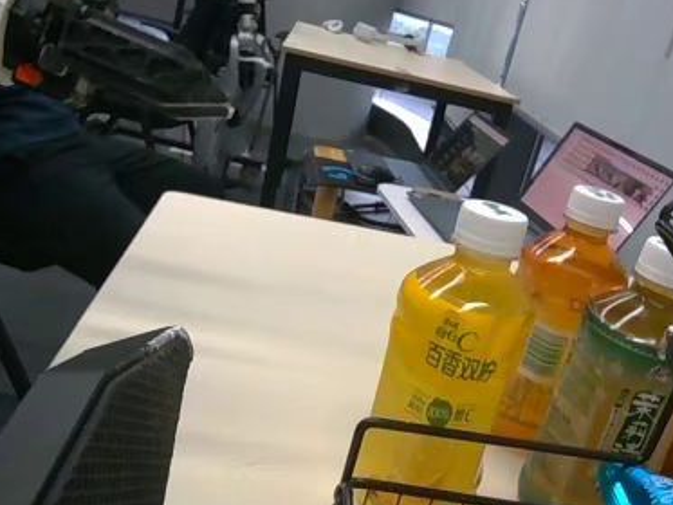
Input: quick one: x, y, z of the laptop from the camera in cm? axes x right, y down, z forward.
Output: 39.6, -24.6, 138.7
